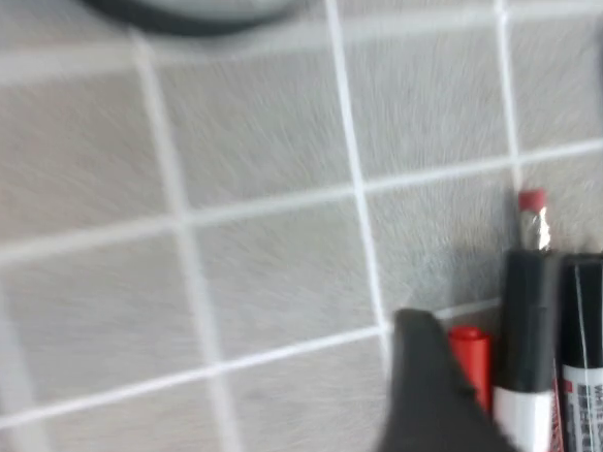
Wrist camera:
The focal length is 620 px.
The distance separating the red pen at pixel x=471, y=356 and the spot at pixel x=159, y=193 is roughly 98 mm.
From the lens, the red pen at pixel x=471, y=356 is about 179 mm away.
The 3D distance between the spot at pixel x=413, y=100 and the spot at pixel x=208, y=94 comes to 58 mm.
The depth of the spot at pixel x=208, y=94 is 163 mm.
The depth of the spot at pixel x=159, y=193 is 162 mm.
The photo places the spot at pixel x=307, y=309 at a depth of 175 mm.
